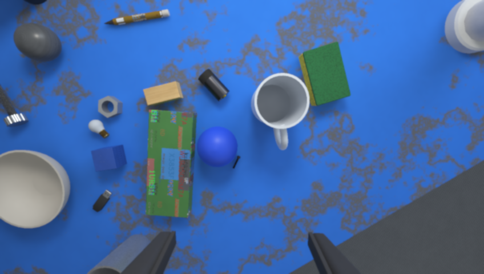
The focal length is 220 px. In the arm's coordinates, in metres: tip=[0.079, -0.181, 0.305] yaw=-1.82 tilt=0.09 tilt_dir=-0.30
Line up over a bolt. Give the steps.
Bolt: at (236, 161)
Going straight down, the gripper lands at: (241, 143)
Gap right in the image ≈ -0.008 m
Gap up in the image ≈ -0.032 m
Image right, in the arm's axes = (cos(yaw), sin(yaw)) = (cos(-1.82), sin(-1.82)) = (-0.247, -0.969)
Image up, in the arm's axes = (-sin(yaw), cos(yaw)) = (0.969, -0.247)
Move = gap right · image right + gap up · image up = -0.008 · (-0.247, -0.969) + (-0.032) · (0.969, -0.247) = (-0.029, 0.016) m
Goal = tip + move = (0.079, -0.181) + (-0.029, 0.016) = (0.050, -0.165) m
Length of the move = √((-0.029)² + 0.016²) = 0.033 m
Lined up to begin with (within 0.02 m)? 0.033 ≥ 0.02, so no
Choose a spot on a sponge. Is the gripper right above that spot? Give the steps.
Sponge: at (325, 74)
Going straight down, the gripper lands at: (241, 143)
Gap right in the image ≈ 0.132 m
Gap up in the image ≈ 0.117 m
Image right, in the arm's axes = (cos(yaw), sin(yaw)) = (cos(-1.82), sin(-1.82)) = (-0.247, -0.969)
Image up, in the arm's axes = (-sin(yaw), cos(yaw)) = (0.969, -0.247)
Move = gap right · image right + gap up · image up = 0.132 · (-0.247, -0.969) + 0.117 · (0.969, -0.247) = (0.081, -0.157) m
Goal = tip + move = (0.079, -0.181) + (0.081, -0.157) = (0.160, -0.338) m
Length of the move = √(0.081² + (-0.157)²) = 0.177 m
Lined up (within 0.02 m)? 0.177 ≥ 0.02, so no
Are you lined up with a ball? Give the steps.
Ball: at (217, 146)
Going straight down, the gripper lands at: (241, 143)
Gap right in the image ≈ -0.036 m
Gap up in the image ≈ 0.005 m
Image right, in the arm's axes = (cos(yaw), sin(yaw)) = (cos(-1.82), sin(-1.82)) = (-0.247, -0.969)
Image up, in the arm's axes = (-sin(yaw), cos(yaw)) = (0.969, -0.247)
Move = gap right · image right + gap up · image up = -0.036 · (-0.247, -0.969) + 0.005 · (0.969, -0.247) = (0.014, 0.034) m
Goal = tip + move = (0.079, -0.181) + (0.014, 0.034) = (0.093, -0.147) m
Length of the move = √(0.014² + 0.034²) = 0.037 m
Lined up (within 0.02 m)? 0.037 ≥ 0.02, so no
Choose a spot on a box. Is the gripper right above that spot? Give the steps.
Box: at (170, 162)
Going straight down, the gripper lands at: (241, 143)
Gap right in the image ≈ -0.119 m
Gap up in the image ≈ -0.028 m
Image right, in the arm's axes = (cos(yaw), sin(yaw)) = (cos(-1.82), sin(-1.82)) = (-0.247, -0.969)
Image up, in the arm's axes = (-sin(yaw), cos(yaw)) = (0.969, -0.247)
Move = gap right · image right + gap up · image up = -0.119 · (-0.247, -0.969) + (-0.028) · (0.969, -0.247) = (0.002, 0.122) m
Goal = tip + move = (0.079, -0.181) + (0.002, 0.122) = (0.081, -0.059) m
Length of the move = √(0.002² + 0.122²) = 0.122 m
Lined up (within 0.02 m)? 0.122 ≥ 0.02, so no
